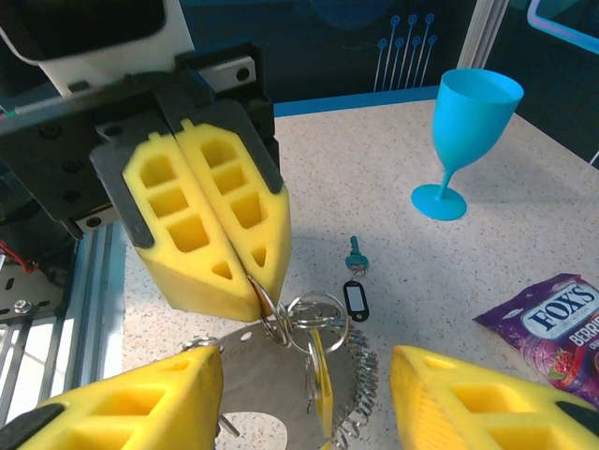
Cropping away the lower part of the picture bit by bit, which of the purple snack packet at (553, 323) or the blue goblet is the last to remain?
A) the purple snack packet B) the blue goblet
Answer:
B)
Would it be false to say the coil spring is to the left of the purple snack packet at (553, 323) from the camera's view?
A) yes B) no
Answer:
B)
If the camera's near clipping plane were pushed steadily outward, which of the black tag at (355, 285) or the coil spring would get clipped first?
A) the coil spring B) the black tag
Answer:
A)
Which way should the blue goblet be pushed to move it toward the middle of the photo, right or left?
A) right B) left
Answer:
B)
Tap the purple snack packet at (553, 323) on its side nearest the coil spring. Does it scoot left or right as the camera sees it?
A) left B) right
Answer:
B)
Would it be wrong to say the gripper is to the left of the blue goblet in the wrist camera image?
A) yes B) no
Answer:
B)
